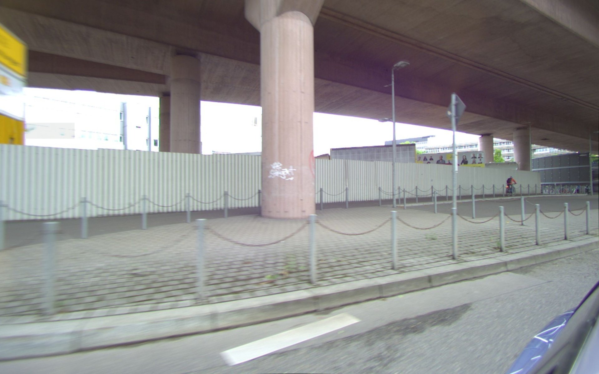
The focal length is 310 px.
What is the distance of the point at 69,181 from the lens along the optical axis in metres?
11.4

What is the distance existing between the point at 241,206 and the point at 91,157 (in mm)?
6467

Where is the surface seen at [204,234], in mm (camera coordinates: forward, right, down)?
(7494, -2212, 1182)

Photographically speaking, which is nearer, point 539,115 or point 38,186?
point 38,186

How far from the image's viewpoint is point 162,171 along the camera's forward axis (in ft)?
43.3

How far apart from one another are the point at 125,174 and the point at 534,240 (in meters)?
13.6

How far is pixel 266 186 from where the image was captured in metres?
10.9

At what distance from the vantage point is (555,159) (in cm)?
5598

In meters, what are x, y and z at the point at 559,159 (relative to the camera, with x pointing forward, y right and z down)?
(55.42, 47.17, -4.15)

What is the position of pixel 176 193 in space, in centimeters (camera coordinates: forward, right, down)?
(1353, -519, 42)

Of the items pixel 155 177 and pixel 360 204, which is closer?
pixel 155 177

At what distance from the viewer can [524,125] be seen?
41910 millimetres

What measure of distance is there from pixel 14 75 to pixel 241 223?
5.90m

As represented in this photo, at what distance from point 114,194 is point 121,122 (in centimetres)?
5206

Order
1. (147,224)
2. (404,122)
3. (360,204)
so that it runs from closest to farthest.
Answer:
(147,224) < (360,204) < (404,122)

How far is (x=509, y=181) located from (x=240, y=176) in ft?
76.9

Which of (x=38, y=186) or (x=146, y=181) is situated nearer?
(x=38, y=186)

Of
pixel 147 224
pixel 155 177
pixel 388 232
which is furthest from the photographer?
pixel 155 177

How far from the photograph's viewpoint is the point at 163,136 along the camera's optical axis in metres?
28.4

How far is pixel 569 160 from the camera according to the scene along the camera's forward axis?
5391 centimetres

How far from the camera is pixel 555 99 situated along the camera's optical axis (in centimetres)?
3948

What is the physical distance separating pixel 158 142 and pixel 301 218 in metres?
22.8

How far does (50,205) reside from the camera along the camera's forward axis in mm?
11131
